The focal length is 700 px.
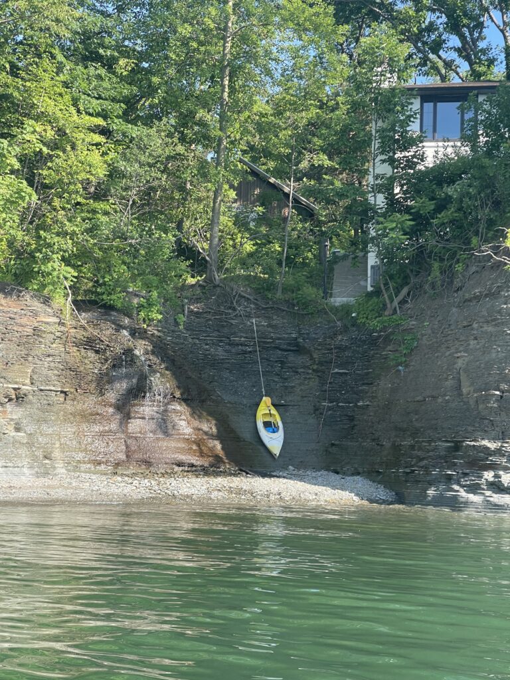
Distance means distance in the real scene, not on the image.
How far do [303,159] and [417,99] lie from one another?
16.6ft

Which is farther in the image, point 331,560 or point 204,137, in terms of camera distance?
point 204,137

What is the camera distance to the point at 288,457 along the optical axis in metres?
23.0

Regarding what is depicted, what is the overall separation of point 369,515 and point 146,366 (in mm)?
9547

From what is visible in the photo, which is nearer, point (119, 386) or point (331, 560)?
point (331, 560)

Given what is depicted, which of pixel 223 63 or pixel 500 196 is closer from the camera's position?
pixel 500 196

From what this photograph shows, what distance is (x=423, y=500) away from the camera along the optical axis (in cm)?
1919

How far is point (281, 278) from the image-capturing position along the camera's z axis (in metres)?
26.9

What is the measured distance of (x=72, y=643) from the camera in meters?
5.26

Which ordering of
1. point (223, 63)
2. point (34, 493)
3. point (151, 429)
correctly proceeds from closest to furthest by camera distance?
point (34, 493)
point (151, 429)
point (223, 63)

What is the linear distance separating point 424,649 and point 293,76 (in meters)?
25.7

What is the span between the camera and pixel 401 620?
20.7 ft

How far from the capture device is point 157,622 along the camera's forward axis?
235 inches

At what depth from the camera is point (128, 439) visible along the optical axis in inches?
837

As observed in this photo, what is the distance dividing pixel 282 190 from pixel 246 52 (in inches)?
258

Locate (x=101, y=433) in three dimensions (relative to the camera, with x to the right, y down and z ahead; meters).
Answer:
(-4.61, 2.80, 21.08)

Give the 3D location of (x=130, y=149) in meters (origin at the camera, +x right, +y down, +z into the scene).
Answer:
(-4.57, -7.01, 25.78)

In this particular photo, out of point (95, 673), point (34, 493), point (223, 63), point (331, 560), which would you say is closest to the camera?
point (95, 673)

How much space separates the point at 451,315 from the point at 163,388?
30.5ft

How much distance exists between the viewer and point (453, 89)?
28.0 m

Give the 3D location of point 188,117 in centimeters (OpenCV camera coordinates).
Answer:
(-269, -897, 2827)

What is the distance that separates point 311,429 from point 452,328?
581cm

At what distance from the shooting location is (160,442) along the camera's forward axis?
2148 cm
